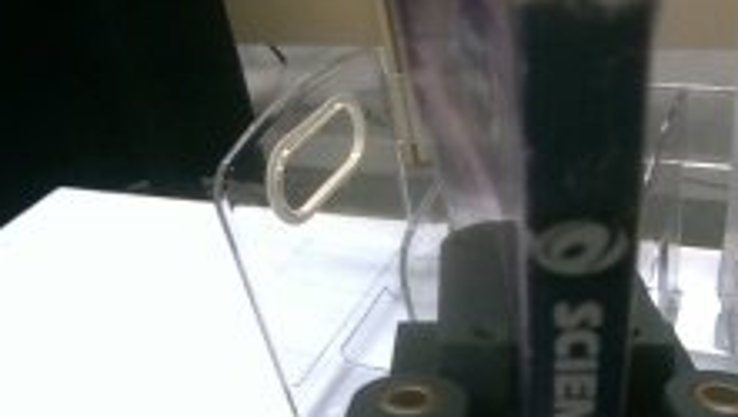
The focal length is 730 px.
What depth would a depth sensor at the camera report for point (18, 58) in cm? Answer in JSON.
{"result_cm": 145.5}

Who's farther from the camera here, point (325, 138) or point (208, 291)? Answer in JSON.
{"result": "point (208, 291)"}

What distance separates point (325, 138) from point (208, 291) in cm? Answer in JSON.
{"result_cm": 16.7}

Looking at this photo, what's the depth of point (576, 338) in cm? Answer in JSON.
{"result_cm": 5.6}

